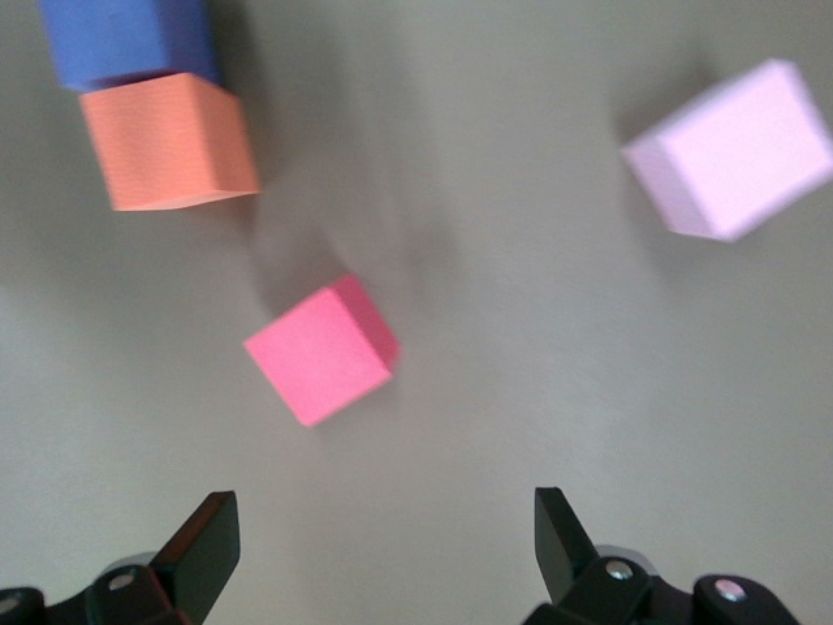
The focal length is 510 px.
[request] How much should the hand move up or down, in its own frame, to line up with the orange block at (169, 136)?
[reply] 139 millimetres up.
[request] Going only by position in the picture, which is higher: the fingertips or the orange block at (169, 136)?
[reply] The orange block at (169, 136).
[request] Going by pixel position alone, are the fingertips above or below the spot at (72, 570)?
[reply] Above.
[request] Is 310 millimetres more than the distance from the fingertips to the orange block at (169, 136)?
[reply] Yes.
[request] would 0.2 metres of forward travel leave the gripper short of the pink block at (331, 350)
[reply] No.
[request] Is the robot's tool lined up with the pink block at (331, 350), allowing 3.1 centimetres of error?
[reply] No.
